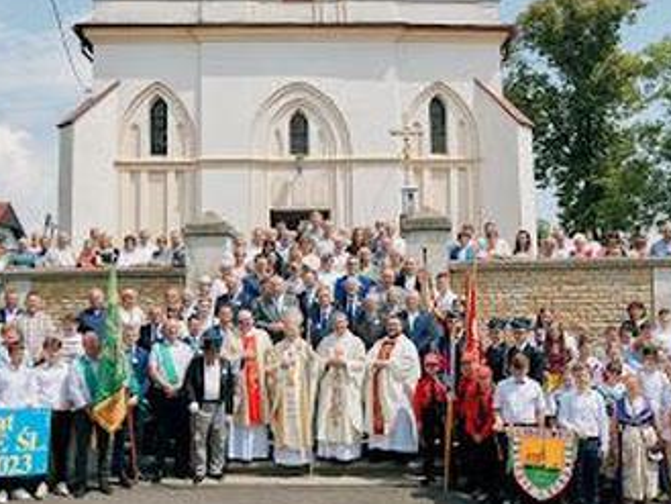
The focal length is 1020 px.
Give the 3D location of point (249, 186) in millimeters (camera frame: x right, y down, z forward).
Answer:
(-2535, -1937, 30209)

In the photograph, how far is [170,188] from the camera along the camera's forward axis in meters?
30.6

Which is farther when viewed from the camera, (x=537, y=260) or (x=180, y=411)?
(x=537, y=260)

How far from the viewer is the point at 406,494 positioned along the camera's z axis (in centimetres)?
1188

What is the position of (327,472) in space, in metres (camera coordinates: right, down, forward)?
(-0.10, 2.76, 12.96)

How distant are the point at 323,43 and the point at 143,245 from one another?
11.8 m

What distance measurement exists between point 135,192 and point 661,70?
1322 inches

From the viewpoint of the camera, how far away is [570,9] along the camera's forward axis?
4760 cm

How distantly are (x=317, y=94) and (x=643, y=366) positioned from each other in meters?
20.2

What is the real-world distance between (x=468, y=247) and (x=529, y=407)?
7517 mm

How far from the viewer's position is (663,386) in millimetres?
11413

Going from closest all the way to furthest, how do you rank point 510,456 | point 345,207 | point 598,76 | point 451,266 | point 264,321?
point 510,456 → point 264,321 → point 451,266 → point 345,207 → point 598,76

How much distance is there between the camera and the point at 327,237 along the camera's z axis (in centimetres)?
1847

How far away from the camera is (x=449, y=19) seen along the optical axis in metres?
31.8

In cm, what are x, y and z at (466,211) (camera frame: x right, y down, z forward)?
(397, -125, 3114)

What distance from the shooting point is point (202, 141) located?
98.9ft

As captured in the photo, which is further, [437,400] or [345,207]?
[345,207]

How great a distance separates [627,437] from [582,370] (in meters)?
0.83

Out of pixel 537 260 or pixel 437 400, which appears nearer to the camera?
pixel 437 400

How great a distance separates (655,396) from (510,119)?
20.1m

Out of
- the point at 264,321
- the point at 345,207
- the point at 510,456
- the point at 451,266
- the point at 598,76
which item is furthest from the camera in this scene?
the point at 598,76

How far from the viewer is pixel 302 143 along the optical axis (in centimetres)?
3082

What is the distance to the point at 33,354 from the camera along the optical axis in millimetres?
13018
